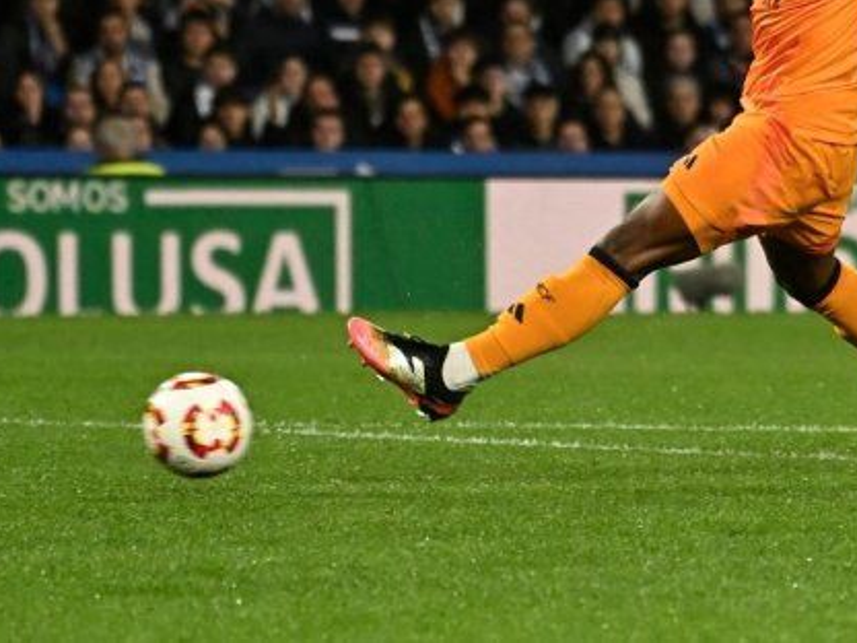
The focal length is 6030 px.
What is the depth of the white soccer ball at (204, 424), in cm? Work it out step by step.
Edge pixels: (141, 424), (254, 424)
Actual span ~ 29.0 cm
Span in pixels = 254 - 141 = 113 px
Distance from the camera = focal length * actual span / span in pixels = 6030 * 29.0 / 113 = 1547.5 cm
